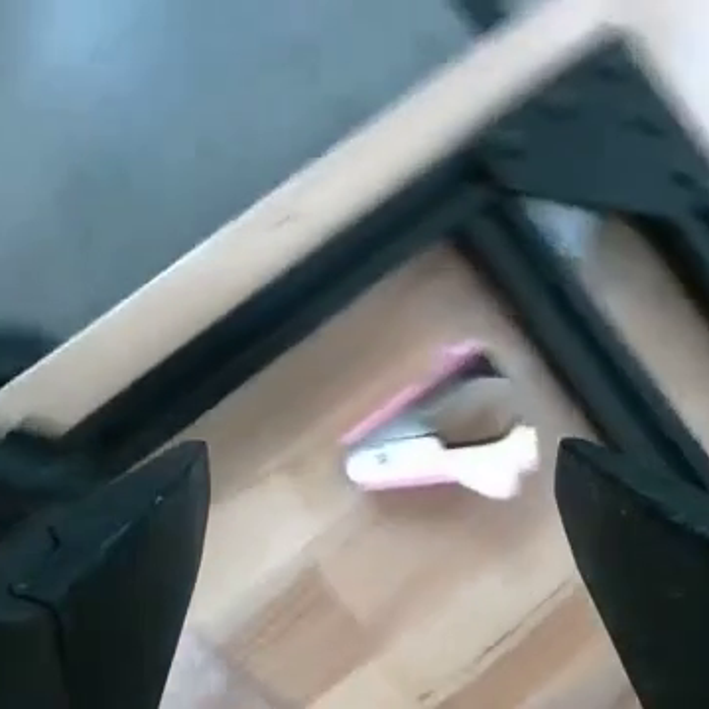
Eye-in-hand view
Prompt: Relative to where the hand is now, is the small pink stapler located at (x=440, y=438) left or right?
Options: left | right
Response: right

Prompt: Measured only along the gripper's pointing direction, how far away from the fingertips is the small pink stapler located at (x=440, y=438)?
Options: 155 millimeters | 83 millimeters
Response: 83 millimeters

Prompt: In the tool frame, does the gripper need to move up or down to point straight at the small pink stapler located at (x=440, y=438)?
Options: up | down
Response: down

